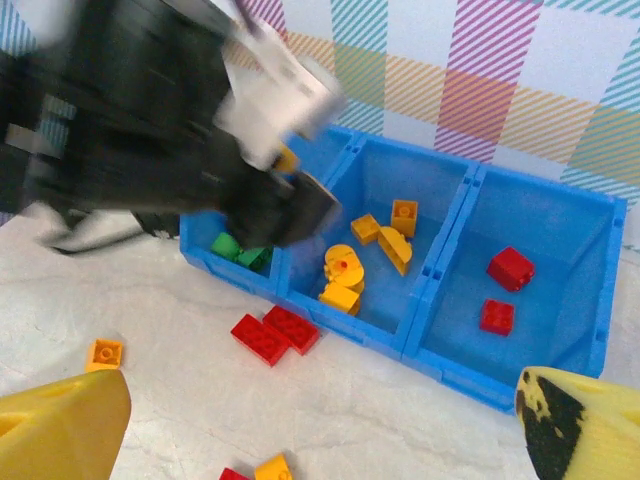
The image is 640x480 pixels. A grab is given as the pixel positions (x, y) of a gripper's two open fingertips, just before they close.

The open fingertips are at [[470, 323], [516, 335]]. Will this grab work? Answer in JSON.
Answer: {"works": true}

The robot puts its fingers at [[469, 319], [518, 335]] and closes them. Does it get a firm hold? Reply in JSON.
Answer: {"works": true}

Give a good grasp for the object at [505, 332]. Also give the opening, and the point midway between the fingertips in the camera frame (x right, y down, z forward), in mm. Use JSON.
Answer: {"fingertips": [[470, 312], [519, 327]], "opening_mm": 54, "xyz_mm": [209, 92, 455]}

